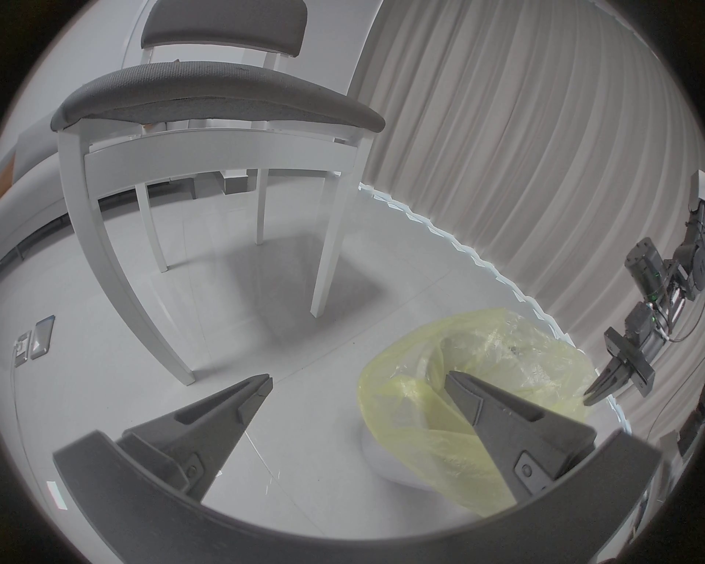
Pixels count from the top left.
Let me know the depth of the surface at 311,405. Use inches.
12.7 in
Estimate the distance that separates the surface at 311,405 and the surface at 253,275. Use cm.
38.5 cm
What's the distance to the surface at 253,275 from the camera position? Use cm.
52.0 cm
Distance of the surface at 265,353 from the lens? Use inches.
14.6 in
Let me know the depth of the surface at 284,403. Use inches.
12.3 in
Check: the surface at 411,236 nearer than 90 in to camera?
Yes
